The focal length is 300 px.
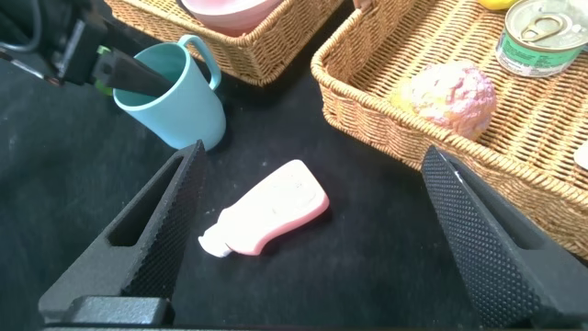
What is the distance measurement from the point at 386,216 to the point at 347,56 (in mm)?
157

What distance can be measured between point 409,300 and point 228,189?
0.189m

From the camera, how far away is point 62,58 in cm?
22.5

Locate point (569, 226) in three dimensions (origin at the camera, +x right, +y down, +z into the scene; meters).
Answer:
(0.177, 0.037, 0.188)

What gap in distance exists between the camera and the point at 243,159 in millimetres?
317

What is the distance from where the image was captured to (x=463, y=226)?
0.092m

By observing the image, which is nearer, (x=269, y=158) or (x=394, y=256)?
(x=394, y=256)

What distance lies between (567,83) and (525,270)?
286 millimetres

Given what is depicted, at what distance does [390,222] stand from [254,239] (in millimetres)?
115

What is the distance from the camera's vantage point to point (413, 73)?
30.5cm

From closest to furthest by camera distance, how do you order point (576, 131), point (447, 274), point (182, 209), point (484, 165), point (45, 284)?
point (182, 209) → point (484, 165) → point (447, 274) → point (576, 131) → point (45, 284)

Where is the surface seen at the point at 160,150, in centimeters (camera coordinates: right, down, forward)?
(-15.6, -2.2, 35.5)

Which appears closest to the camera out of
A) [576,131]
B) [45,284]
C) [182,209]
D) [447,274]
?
[182,209]

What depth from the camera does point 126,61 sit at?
0.244 metres

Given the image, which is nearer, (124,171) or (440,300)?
(440,300)

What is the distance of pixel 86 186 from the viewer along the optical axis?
357mm

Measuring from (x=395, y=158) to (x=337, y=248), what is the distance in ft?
0.320

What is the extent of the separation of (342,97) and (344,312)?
0.562 ft

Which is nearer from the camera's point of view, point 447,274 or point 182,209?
point 182,209

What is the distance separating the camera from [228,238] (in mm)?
254

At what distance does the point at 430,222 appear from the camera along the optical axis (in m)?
0.239

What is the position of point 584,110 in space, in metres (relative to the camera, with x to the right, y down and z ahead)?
(0.242, -0.048, 0.244)

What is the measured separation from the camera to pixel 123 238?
81 mm
